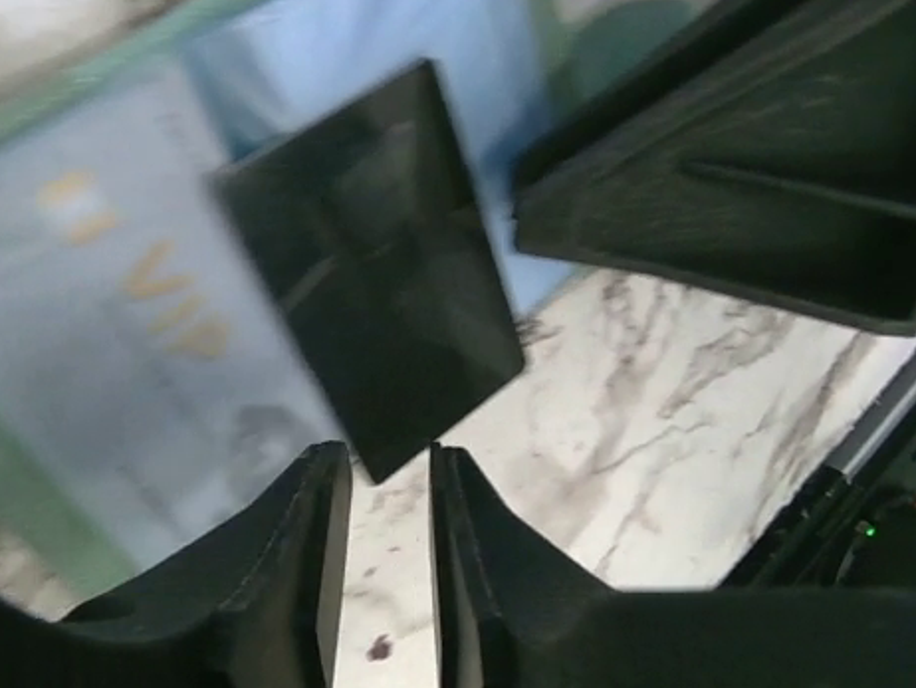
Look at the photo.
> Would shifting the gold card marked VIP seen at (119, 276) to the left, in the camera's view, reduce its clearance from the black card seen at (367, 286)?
no
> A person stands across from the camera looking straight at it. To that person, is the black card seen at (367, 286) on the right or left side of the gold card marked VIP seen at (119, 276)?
left
